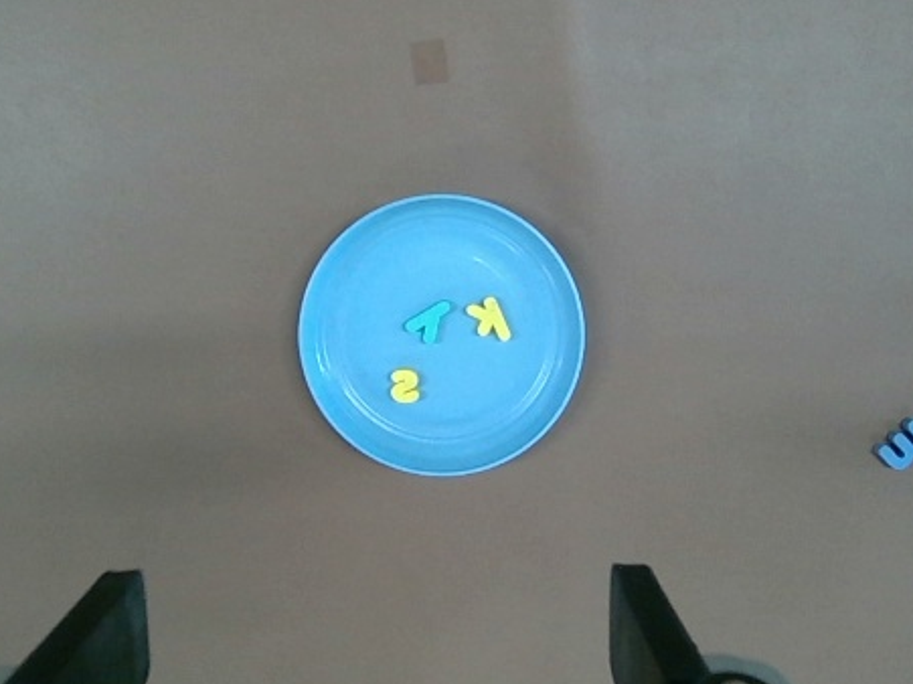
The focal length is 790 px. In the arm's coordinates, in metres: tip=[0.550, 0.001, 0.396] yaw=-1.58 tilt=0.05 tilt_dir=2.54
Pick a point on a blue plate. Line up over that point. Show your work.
Blue plate: at (440, 316)
Where the gripper would land: (433, 301)
Offset right in the picture ≈ 0.005 m
Offset up in the picture ≈ -0.011 m
Picture right, in the arm's axes = (cos(yaw), sin(yaw)) = (cos(-1.58), sin(-1.58)) = (-0.009, -1.000)
Picture up, in the arm's axes = (-sin(yaw), cos(yaw)) = (1.000, -0.009)
Move = offset right × picture right + offset up × picture up = 0.005 × (-0.009, -1.000) + (-0.011) × (1.000, -0.009) = (-0.011, -0.005) m
Goal = tip + move = (0.550, 0.001) + (-0.011, -0.005) = (0.539, -0.004) m
Length of the move = √((-0.011)² + (-0.005)²) = 0.012 m
Lined up to begin with (within 0.02 m)? 0.012 < 0.02, so yes
